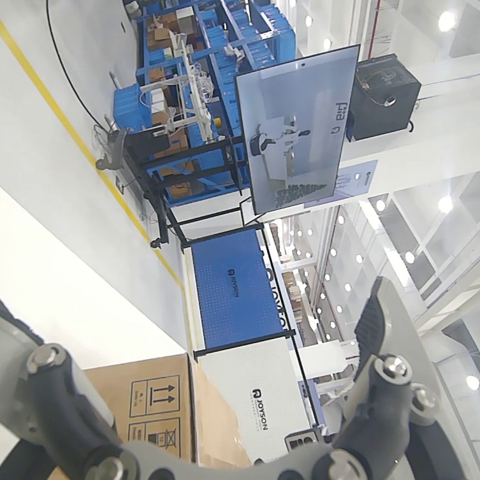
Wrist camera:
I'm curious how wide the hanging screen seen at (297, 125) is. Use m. Approx. 0.824 metres
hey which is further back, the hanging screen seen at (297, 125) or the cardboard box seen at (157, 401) The hanging screen
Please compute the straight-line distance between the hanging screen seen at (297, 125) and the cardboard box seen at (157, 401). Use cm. Approx. 247.5 centimetres
